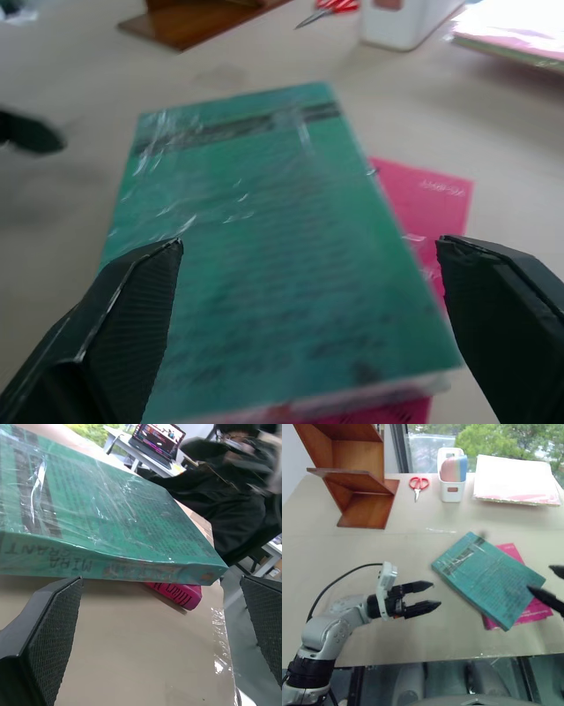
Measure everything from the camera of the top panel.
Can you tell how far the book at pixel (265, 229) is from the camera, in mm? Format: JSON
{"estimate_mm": 153}

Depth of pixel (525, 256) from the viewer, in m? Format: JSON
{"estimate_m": 0.07}

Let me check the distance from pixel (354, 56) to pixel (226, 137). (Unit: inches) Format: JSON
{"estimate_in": 10}

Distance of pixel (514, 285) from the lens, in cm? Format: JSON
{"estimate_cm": 7}

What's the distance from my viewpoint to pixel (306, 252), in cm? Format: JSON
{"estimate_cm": 14}

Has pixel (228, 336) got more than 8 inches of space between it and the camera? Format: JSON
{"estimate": false}

